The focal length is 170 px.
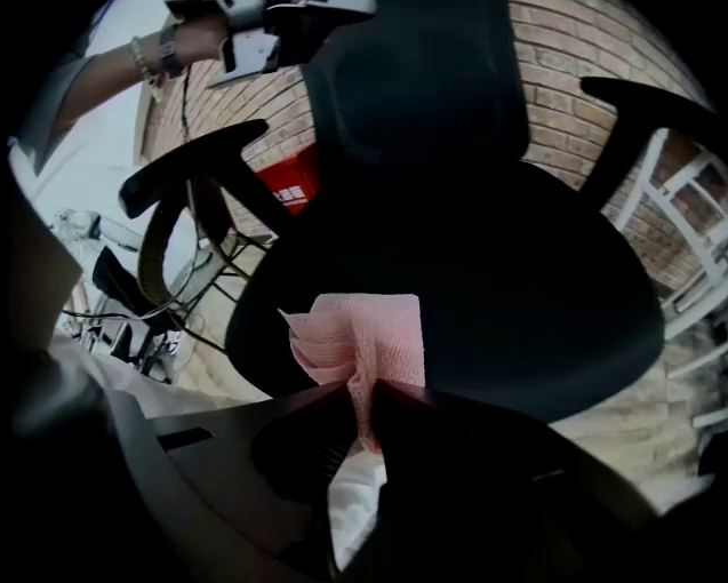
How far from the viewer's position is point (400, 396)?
7.9 centimetres

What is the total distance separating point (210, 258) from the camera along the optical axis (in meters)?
0.525

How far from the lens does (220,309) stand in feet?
3.182

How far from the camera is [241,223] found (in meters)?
1.169

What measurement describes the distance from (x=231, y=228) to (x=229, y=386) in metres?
0.768

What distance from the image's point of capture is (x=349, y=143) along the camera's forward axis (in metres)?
0.310

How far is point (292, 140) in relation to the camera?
1.822 feet

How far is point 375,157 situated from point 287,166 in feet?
0.980

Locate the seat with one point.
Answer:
[490,273]

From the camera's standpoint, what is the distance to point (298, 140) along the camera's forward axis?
1.805 feet

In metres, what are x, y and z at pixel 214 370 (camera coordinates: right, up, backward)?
(-0.855, -0.453, -0.758)

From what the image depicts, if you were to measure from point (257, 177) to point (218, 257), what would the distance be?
0.461m

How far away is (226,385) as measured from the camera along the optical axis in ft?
2.282

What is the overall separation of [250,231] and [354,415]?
1.549 meters

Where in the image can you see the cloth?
(364,329)

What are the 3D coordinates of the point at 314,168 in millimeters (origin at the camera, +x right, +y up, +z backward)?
(-158, 391, -471)
